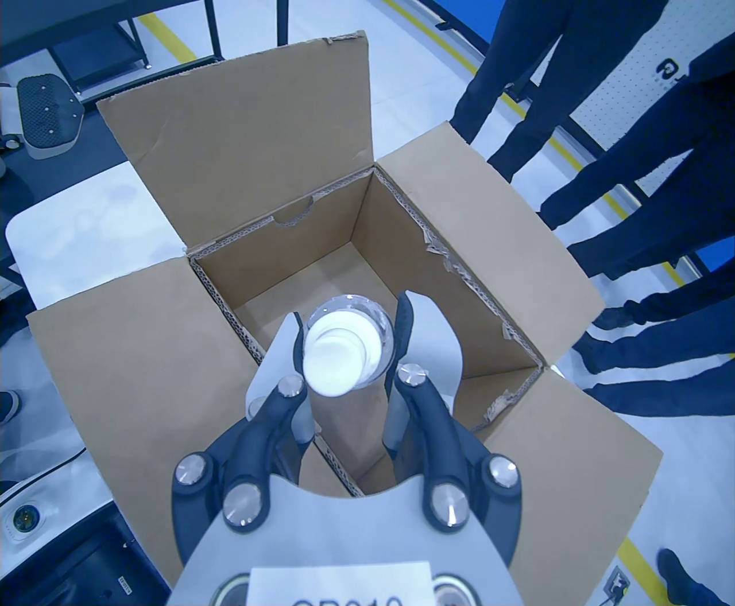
The distance of the surface at 278,290 from the surface at 240,337 is about 175 mm.
Looking through the camera, the surface at 278,290 is about 401 mm away.
The picture puts the surface at 194,35 at a depth of 1313 mm.
The depth of the surface at 452,435 is 73 mm.
The straight-line distance between the surface at 638,288 and the surface at 440,236 is 1838 mm.
